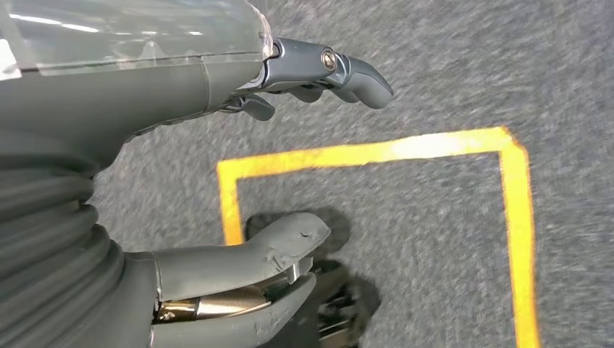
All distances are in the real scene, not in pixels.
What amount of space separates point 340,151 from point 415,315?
0.451 feet

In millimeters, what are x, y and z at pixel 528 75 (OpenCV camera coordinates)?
(145, -67, 203)

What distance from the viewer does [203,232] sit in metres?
0.28

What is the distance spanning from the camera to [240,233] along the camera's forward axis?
26.6 cm

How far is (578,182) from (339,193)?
158mm

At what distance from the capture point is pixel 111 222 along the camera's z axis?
0.30 metres

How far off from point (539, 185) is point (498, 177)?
0.083 ft

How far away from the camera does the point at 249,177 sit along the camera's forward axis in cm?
25.9

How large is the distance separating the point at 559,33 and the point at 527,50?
19 millimetres

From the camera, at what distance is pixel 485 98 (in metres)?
0.21

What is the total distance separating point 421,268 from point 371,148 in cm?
9.7

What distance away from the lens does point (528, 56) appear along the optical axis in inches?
7.95

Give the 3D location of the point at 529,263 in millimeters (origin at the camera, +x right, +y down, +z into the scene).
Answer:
(153, 60, 214)

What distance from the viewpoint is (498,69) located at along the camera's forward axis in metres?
0.21

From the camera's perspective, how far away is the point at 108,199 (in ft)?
0.98

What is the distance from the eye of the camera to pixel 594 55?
0.634ft

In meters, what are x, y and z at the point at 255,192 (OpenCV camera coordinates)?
(-0.044, 0.013, 0.259)

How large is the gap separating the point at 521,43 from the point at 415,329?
0.21 metres
